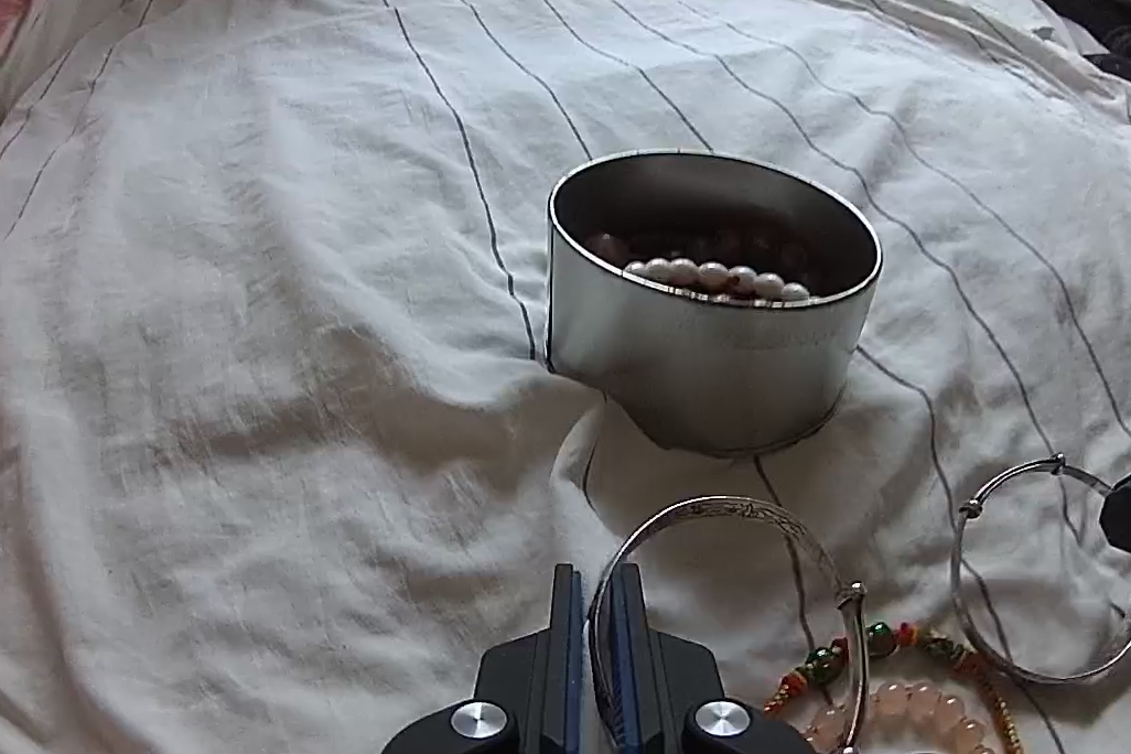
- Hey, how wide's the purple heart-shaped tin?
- I can't answer that: there isn't a purple heart-shaped tin in the photo.
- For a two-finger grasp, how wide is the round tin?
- The width of the round tin is 3.4in.
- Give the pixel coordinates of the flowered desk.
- I can't see the flowered desk here.
